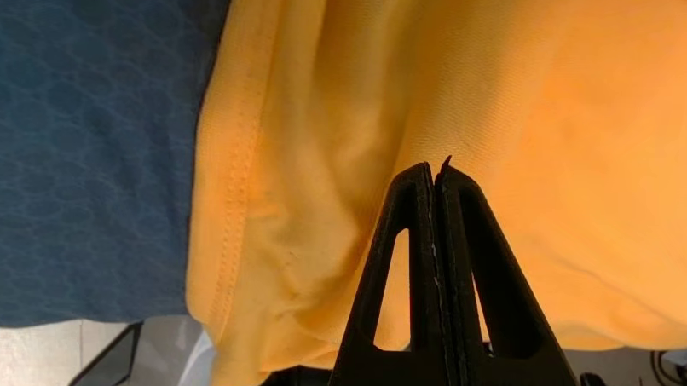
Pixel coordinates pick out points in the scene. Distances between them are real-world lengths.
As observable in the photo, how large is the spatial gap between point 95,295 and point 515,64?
0.129 meters

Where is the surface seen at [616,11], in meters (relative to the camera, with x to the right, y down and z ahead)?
(0.071, -0.047, 0.140)

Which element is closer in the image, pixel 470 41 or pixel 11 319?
pixel 470 41

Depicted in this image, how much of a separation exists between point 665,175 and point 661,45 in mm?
44

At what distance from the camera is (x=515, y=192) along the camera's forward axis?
0.518 ft

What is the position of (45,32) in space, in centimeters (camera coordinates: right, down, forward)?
(-5.8, -3.1, 11.3)

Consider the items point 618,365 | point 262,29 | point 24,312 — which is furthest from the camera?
point 618,365

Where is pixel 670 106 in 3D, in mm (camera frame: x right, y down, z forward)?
(97, -26, 158)

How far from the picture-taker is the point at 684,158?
169mm

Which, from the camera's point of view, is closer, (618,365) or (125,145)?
(125,145)

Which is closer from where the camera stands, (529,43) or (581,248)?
(529,43)

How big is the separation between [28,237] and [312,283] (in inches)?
2.88

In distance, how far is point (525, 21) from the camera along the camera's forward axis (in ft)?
0.395

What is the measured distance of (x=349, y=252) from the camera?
0.155 meters

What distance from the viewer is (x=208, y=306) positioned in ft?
0.523

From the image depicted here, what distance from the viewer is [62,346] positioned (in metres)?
0.808

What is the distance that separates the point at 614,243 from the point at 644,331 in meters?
0.070

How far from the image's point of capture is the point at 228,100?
126 mm

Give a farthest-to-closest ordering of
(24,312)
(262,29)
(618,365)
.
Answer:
(618,365) > (24,312) > (262,29)

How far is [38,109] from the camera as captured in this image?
12.0cm

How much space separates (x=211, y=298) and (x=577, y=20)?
0.122 metres

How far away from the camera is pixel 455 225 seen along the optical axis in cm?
10.2

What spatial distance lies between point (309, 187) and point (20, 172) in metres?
0.064
